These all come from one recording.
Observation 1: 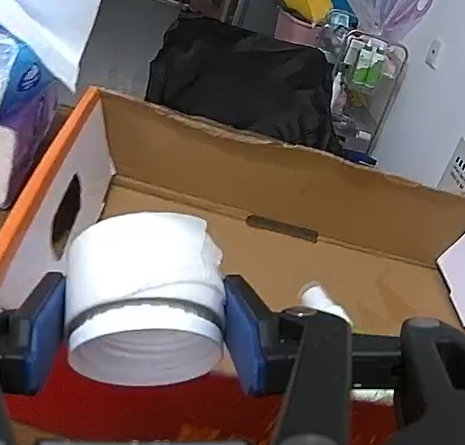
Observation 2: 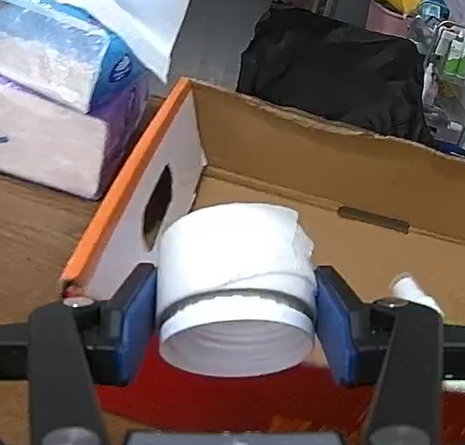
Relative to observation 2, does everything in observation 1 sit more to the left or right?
Left
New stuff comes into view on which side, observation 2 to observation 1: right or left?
Right
